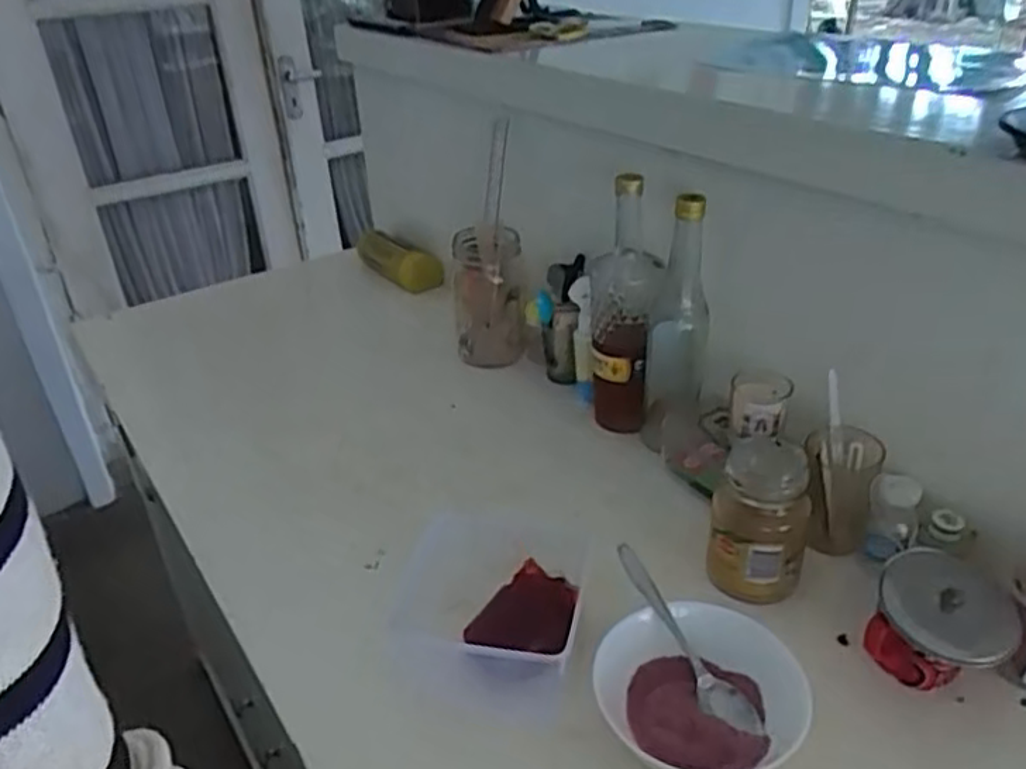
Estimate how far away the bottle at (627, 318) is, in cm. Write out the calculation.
Edge pixels: (627, 173), (627, 433)
True size across the view ~ 27.8 cm
Size in the image = 433 - 173 = 260 px
Focal length ~ 810 px
Distance from the camera = focal length * true size / size in the image = 810 * 27.8 / 260 = 86.6 cm
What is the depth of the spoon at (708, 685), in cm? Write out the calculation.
Edge pixels: (616, 547), (764, 736)
True size across the view ~ 18.2 cm
Size in the image = sqrt((764 - 616)**2 + (736 - 547)**2) = 240 px
Distance from the camera = focal length * true size / size in the image = 810 * 18.2 / 240 = 61.4 cm
